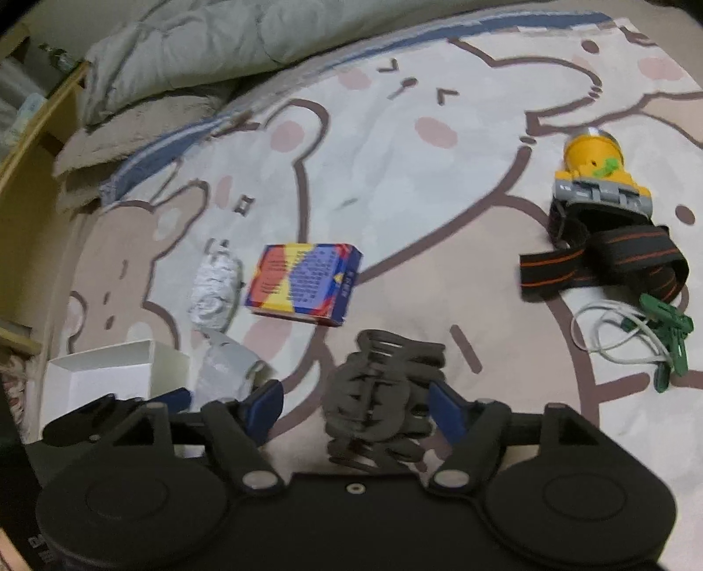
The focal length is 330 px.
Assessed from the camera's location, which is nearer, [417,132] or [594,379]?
[594,379]

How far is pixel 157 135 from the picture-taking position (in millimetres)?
453

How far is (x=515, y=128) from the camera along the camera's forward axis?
23.3 cm

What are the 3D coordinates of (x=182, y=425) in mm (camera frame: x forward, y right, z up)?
(80, -50, -34)

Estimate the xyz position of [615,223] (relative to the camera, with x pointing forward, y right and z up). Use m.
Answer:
(0.150, 0.157, 0.051)

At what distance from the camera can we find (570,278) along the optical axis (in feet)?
0.552

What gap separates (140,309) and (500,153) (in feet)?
1.455

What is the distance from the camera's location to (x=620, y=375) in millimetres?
146

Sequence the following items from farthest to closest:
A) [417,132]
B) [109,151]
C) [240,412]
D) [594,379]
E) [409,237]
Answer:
1. [109,151]
2. [417,132]
3. [409,237]
4. [594,379]
5. [240,412]

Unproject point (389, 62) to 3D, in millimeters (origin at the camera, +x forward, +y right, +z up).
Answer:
(296, 36, 277)

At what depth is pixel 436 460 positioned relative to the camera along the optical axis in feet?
0.547

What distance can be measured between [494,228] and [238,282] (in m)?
0.229

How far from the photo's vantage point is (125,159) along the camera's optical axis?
471mm

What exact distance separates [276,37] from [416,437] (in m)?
0.601

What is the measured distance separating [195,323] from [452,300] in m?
0.217

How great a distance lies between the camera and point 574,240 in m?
0.164

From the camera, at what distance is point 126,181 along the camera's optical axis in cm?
47.9

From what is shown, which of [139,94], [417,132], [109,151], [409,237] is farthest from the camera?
[109,151]

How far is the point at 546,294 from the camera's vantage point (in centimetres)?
18.3

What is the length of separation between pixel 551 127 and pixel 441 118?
10.3 centimetres

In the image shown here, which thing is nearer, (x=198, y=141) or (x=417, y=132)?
(x=417, y=132)

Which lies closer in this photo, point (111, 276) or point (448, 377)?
point (448, 377)

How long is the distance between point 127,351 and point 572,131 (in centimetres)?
48.2
